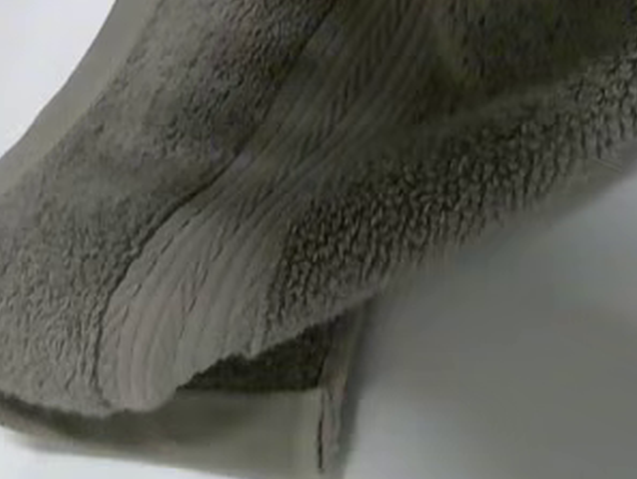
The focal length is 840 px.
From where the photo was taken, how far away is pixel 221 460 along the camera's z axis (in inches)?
8.74

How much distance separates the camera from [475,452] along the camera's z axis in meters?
0.18

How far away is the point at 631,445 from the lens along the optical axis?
0.528 feet

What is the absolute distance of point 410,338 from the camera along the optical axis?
0.659 ft

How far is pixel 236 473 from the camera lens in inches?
8.67

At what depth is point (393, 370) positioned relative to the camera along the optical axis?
0.658 ft

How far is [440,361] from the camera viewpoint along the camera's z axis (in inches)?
7.61

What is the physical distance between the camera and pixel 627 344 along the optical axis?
0.17 meters

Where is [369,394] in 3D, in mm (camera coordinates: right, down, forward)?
(12, 36, 203)

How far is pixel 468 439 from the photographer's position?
0.18 m
